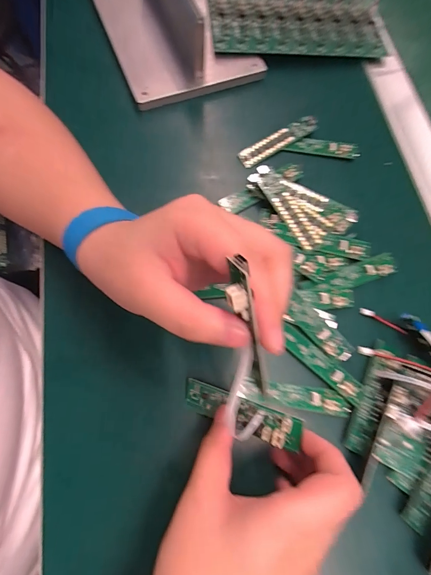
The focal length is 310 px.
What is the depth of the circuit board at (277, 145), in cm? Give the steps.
Opposite edges: (241, 162), (316, 121)
Real span ≈ 8.3 cm
Span in pixels = √((316 − 241)² + (162 − 121)²) = 85 px
Distance = focal length × real span / span in pixels = 310 × 8.3 / 85 = 30.3 cm
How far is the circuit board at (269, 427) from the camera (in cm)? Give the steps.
Opposite edges: (185, 394), (302, 437)
Real span ≈ 8.2 cm
Span in pixels = √((302 − 185)² + (437 − 394)²) = 125 px
Distance = focal length × real span / span in pixels = 310 × 8.2 / 125 = 20.3 cm
